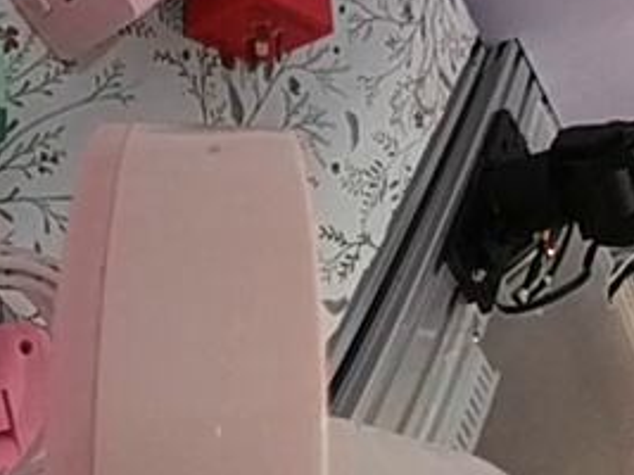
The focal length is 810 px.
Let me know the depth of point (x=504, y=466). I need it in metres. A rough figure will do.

0.61 metres.

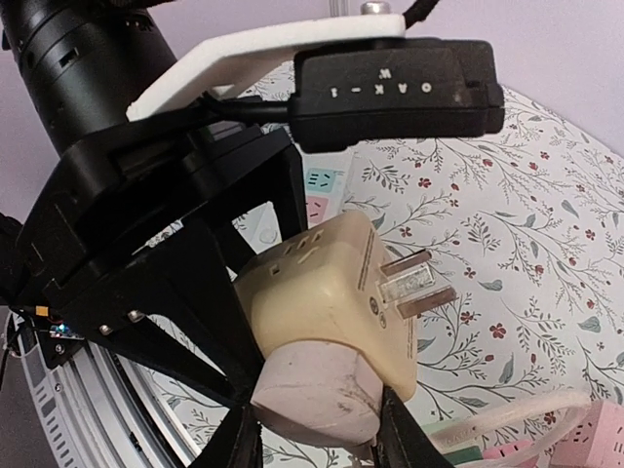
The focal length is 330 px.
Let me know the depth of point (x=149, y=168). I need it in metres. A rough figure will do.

0.07 metres.

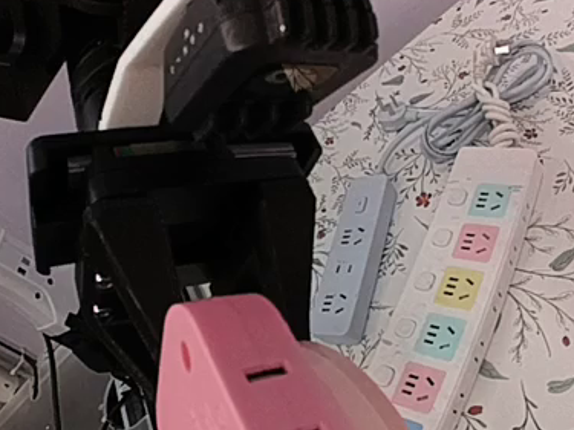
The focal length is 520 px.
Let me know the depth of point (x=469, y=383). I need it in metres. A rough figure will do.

0.35 metres.

